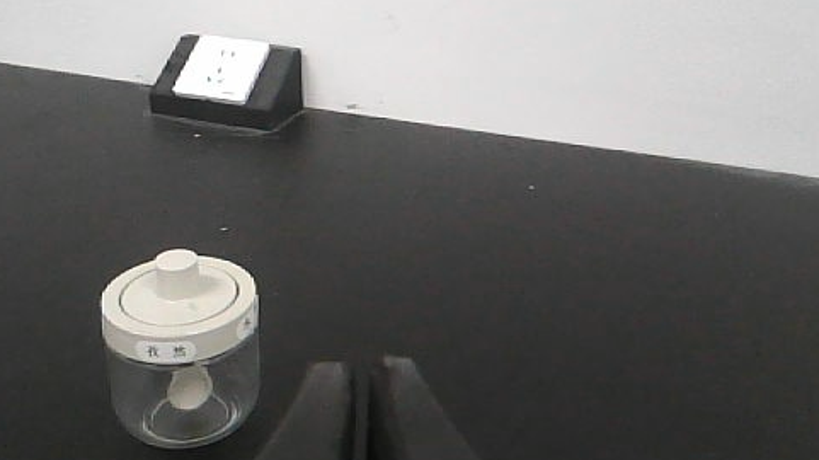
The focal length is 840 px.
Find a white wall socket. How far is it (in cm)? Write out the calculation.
Location: (222, 69)
Edges: (186, 62), (257, 74)
Apparent span = sqrt((257 - 186)**2 + (74 - 62)**2) = 72 px
Actual span ~ 8.4 cm
Depth = focal length * actual span / apparent span = 840 * 8.4 / 72 = 98.0 cm
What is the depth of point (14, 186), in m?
0.753
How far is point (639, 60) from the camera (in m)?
0.823
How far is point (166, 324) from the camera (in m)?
0.417
